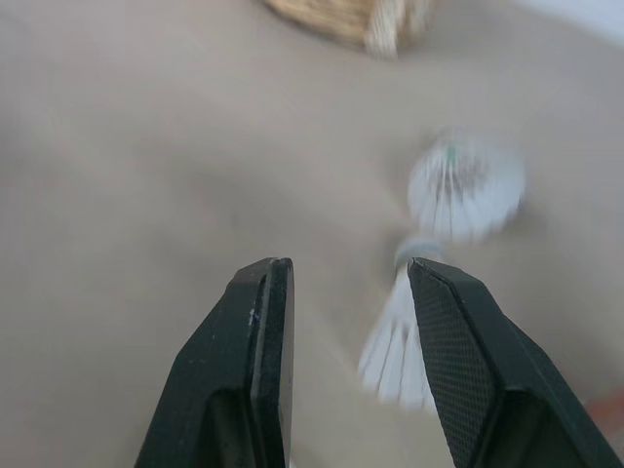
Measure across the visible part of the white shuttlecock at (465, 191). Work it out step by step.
True span ≈ 6.4 cm
Endpoints: (413, 169), (515, 212)
Span in pixels = √((515 − 413)² + (212 − 169)²) = 111 px
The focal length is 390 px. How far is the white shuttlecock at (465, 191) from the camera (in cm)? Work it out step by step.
Distance = focal length × true span / span in pixels = 390 × 6.4 / 111 = 22.5 cm
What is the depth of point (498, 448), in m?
0.06
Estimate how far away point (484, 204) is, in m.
0.21
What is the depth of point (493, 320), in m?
0.07
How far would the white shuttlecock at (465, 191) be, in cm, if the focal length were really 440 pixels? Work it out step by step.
Distance = focal length × true span / span in pixels = 440 × 6.4 / 111 = 25.4 cm
